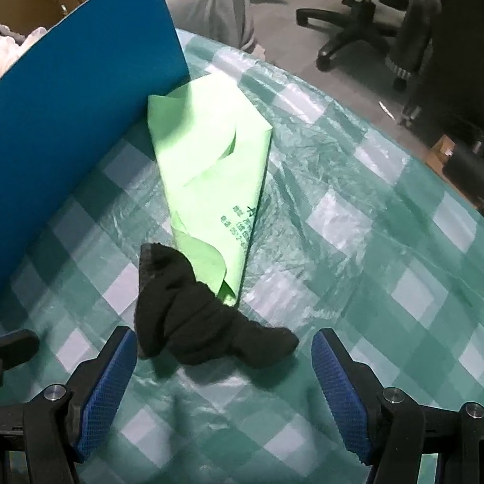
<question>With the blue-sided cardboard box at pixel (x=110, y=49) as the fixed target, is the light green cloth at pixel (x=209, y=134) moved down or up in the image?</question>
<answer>Up</answer>
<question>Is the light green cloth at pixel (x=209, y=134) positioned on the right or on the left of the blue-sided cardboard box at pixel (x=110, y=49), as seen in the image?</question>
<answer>Right</answer>
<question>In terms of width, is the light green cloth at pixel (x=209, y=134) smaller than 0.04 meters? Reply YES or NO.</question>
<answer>NO</answer>
